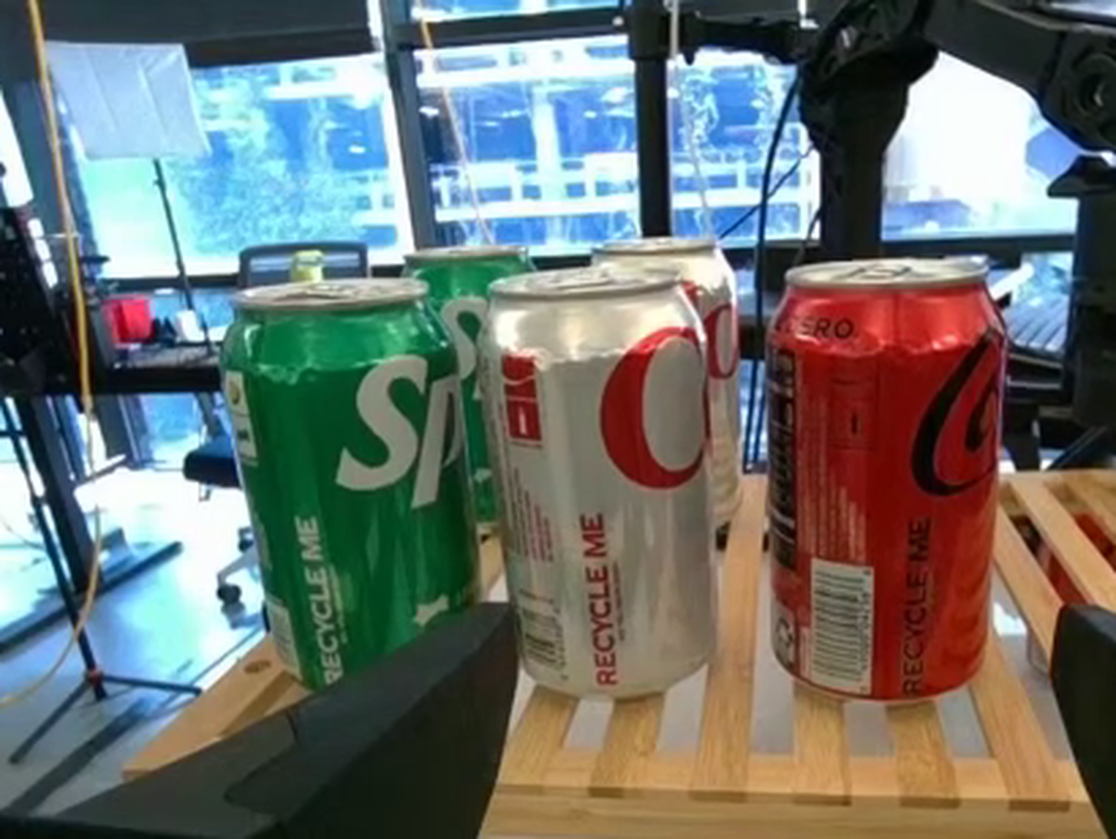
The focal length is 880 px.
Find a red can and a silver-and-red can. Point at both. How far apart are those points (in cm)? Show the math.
Red can: at (885, 344), depth ≈ 21.7 cm
Silver-and-red can: at (589, 341), depth ≈ 22.7 cm
Gap in the image plane ≈ 7.4 cm
Depth gap = 22.7 - 21.7 = 1.0 cm
Total distance = sqrt(gap in the image plane^2 + depth gap^2) = sqrt(7.4^2 + 1.0^2) = 7.5 cm
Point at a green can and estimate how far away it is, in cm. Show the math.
Location: (341, 363)
Opposite edges: (250, 495), (466, 453)
Apparent span = sqrt((466 - 250)^2 + (495 - 453)^2) = 220 px
Real span ≈ 6.0 cm
Depth = focal length * real span / apparent span = 880 * 6.0 / 220 = 24.0 cm
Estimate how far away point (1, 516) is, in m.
3.354
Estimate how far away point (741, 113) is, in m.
3.100
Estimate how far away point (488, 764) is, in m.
0.096
